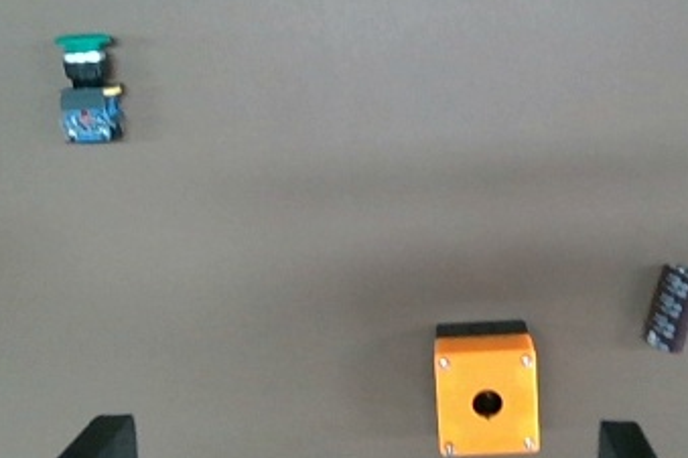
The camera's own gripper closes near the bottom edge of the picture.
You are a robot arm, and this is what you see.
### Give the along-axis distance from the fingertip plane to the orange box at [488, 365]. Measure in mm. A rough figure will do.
384 millimeters

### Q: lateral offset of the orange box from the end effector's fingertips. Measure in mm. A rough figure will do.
58 millimeters right

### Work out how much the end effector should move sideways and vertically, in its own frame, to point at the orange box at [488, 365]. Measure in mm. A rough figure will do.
58 millimeters right and 136 millimeters down

